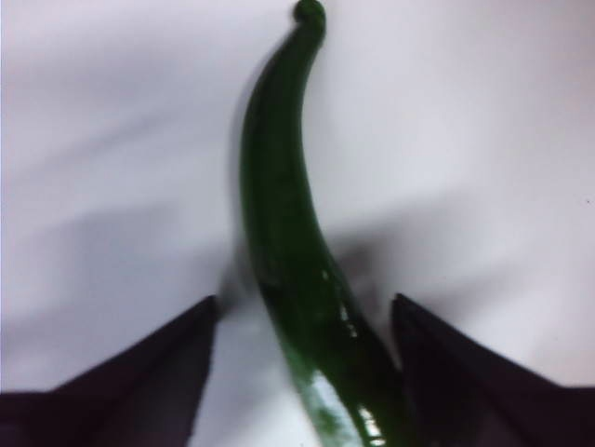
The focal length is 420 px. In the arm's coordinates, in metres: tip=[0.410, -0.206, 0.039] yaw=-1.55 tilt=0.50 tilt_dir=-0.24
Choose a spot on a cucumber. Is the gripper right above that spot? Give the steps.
Cucumber: pixel (302, 280)
Going straight down, the gripper lands at: (304, 309)
Error right in the image ≈ -0.003 m
Error up in the image ≈ 0.009 m
Image right, in the arm's axes = (cos(yaw), sin(yaw)) = (cos(-1.55), sin(-1.55)) = (0.021, -1.000)
Image up, in the arm's axes = (-sin(yaw), cos(yaw)) = (1.000, 0.021)
Move = error right × image right + error up × image up = -0.003 × (0.021, -1.000) + 0.009 × (1.000, 0.021) = (0.009, 0.003) m
New position = tip + move = (0.410, -0.206) + (0.009, 0.003) = (0.419, -0.203) m
Distance to move = √(0.009² + 0.003²) = 0.009 m
Lined up (within 0.02 m)? 0.009 < 0.02, so yes
